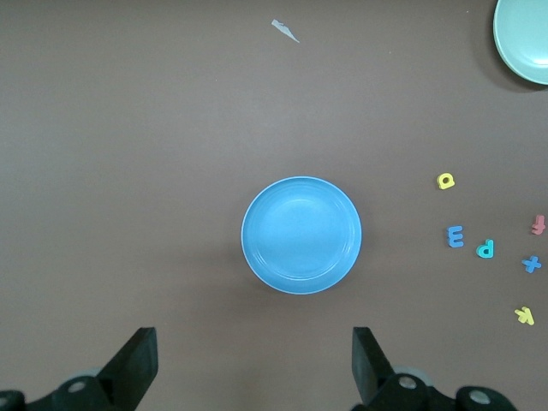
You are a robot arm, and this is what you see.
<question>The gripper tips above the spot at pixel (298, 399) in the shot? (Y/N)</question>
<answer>Y</answer>
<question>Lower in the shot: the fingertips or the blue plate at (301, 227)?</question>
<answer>the fingertips</answer>
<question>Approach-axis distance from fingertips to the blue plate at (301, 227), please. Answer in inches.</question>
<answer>15.6 inches</answer>
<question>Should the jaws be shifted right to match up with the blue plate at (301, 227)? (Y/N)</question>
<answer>Y</answer>
